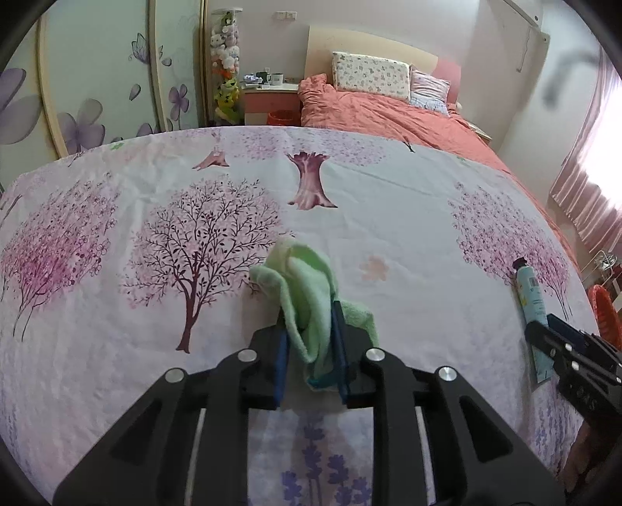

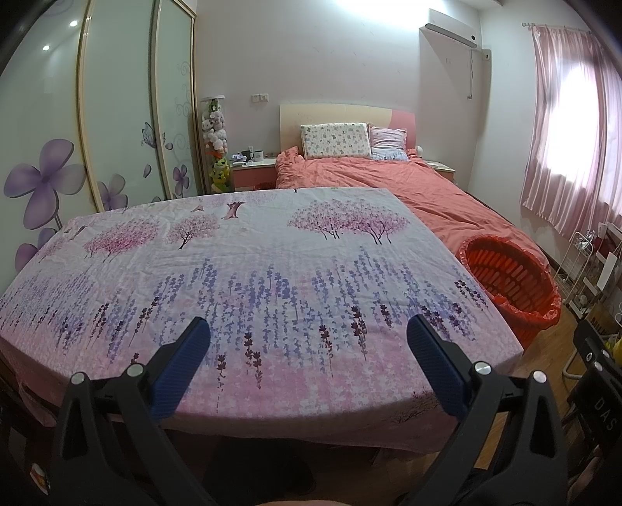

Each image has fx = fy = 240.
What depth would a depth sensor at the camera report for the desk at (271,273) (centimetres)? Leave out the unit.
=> 35.9
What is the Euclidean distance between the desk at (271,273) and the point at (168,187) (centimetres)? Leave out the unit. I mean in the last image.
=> 166.6
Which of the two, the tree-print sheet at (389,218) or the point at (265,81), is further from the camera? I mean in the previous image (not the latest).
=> point at (265,81)
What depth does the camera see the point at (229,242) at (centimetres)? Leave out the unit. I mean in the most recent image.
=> 42.4
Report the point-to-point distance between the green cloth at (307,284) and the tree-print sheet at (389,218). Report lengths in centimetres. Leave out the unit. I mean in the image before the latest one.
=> 11.9
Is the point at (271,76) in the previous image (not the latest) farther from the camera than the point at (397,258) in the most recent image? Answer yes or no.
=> yes
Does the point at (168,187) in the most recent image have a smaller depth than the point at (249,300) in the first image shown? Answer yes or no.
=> no
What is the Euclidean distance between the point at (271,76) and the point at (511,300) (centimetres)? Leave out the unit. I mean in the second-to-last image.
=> 205.2
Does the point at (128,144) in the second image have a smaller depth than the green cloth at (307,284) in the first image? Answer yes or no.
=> no
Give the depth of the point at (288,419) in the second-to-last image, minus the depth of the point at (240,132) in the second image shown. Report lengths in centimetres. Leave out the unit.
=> -206.7
